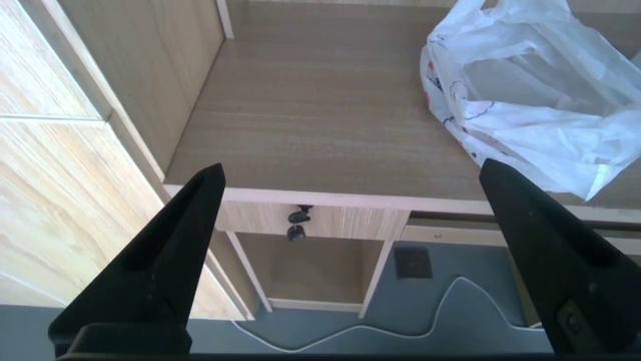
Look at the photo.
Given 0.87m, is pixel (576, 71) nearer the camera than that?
yes
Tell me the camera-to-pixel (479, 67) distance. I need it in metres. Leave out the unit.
0.526
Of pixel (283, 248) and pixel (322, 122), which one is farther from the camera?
pixel (283, 248)
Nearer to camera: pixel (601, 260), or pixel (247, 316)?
pixel (601, 260)
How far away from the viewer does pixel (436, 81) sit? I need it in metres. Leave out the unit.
0.449
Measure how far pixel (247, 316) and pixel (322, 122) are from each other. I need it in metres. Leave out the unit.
0.669
